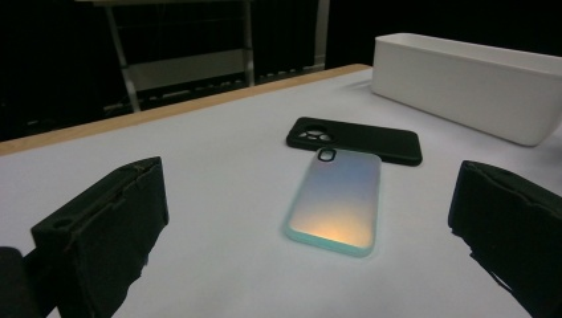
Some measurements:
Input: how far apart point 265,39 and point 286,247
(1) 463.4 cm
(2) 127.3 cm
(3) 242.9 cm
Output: 3
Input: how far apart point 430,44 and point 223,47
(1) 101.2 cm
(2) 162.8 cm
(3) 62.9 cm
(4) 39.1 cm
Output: 2
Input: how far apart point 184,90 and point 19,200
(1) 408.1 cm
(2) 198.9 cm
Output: 2
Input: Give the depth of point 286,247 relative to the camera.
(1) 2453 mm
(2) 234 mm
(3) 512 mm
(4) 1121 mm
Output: 2
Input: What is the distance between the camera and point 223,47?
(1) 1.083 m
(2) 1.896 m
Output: 2
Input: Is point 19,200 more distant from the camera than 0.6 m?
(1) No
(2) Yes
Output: 1
